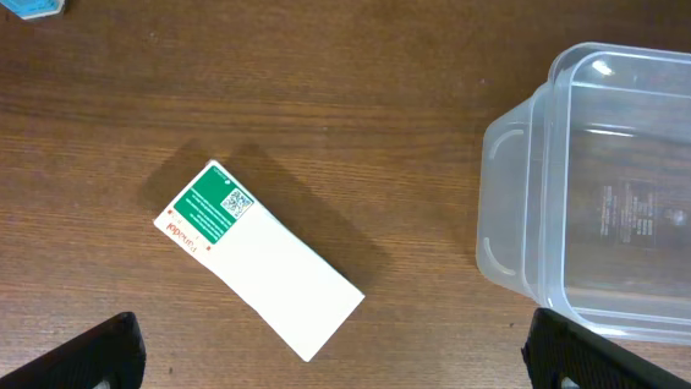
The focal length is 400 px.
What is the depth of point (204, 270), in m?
0.254
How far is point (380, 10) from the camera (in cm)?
28.0
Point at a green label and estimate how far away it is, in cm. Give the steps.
Pixel: (213, 203)
Edge pixels: (193, 225), (233, 183)
Apparent span = sqrt((233 - 193)^2 + (225 - 183)^2) = 58 px
Physical span: about 3.3 cm
Distance from the camera = focal length * physical span / apparent span = 400 * 3.3 / 58 = 22.8 cm
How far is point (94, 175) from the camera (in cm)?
25.3
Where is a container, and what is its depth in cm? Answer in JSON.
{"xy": [602, 241], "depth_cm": 27.7}
